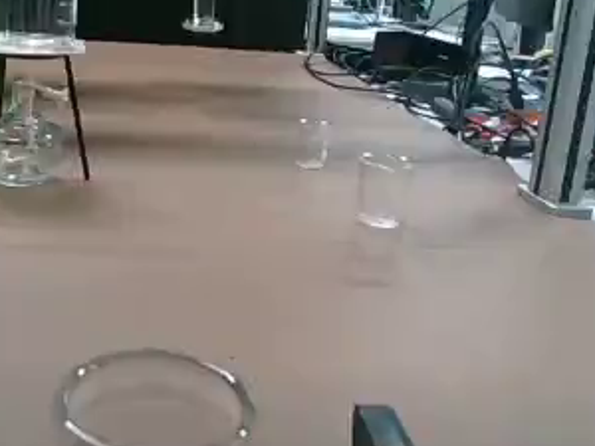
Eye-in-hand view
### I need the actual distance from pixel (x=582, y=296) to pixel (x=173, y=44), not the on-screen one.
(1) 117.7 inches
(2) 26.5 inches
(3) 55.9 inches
3

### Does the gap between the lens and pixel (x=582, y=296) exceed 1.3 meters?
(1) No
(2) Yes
1

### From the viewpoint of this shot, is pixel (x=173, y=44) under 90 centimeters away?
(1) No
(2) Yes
1

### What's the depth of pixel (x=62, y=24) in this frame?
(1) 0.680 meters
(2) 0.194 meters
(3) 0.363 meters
1

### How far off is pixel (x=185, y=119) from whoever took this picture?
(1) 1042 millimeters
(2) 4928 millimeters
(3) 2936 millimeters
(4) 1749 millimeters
1

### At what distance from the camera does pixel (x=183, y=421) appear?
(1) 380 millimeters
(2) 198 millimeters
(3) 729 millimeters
1

